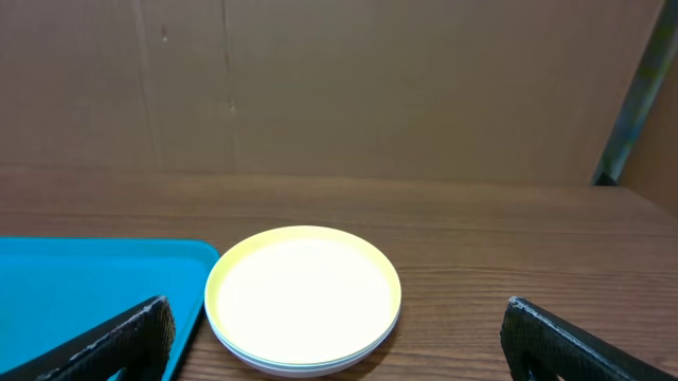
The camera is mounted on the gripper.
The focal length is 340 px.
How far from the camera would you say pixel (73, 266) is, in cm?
38.0 centimeters
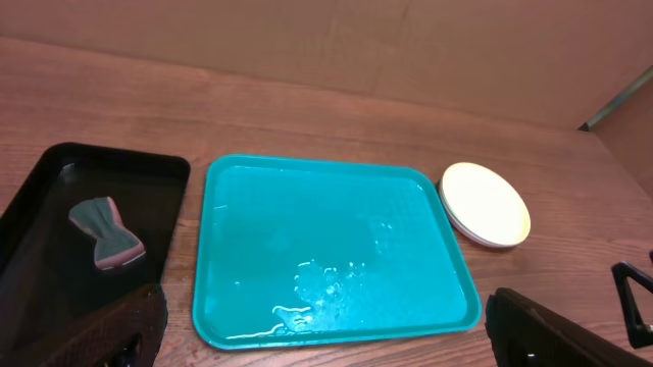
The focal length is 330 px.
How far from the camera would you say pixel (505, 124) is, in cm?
88.4 centimeters
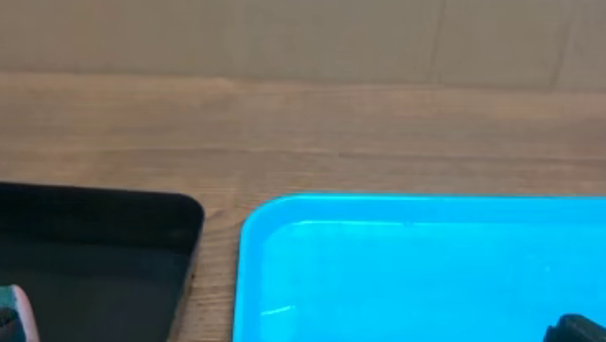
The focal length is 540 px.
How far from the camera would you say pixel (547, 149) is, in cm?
50.4 centimeters
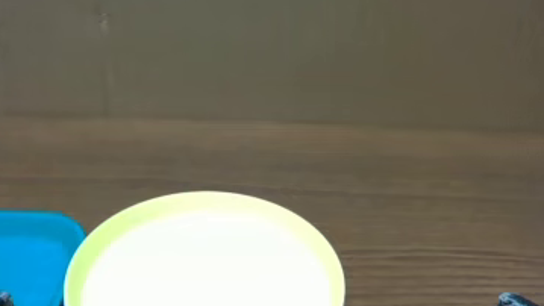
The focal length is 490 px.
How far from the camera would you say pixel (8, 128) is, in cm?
58.2 centimeters
